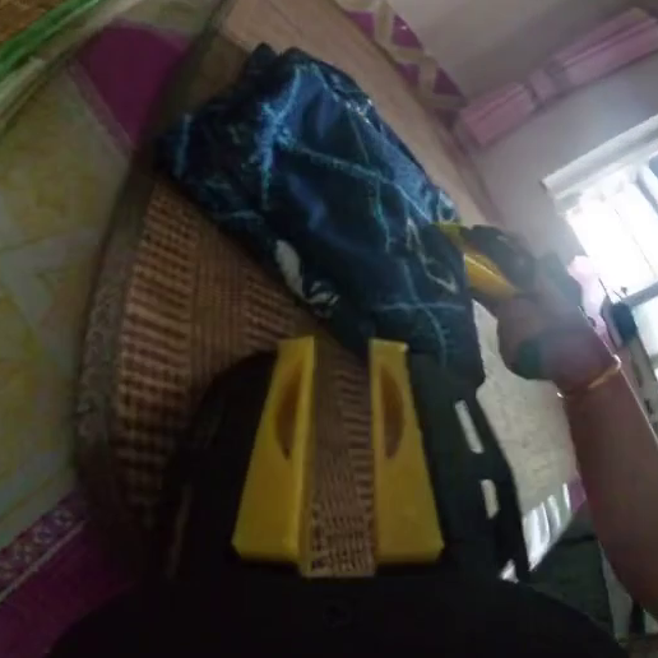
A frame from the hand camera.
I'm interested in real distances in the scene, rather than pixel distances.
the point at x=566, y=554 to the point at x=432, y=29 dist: 267 cm
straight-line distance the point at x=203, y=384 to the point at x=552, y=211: 202 cm
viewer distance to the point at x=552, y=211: 162 cm
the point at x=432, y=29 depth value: 157 cm
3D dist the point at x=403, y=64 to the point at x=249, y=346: 227 cm
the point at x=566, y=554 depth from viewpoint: 105 cm
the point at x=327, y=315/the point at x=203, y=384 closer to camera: The point at x=203, y=384
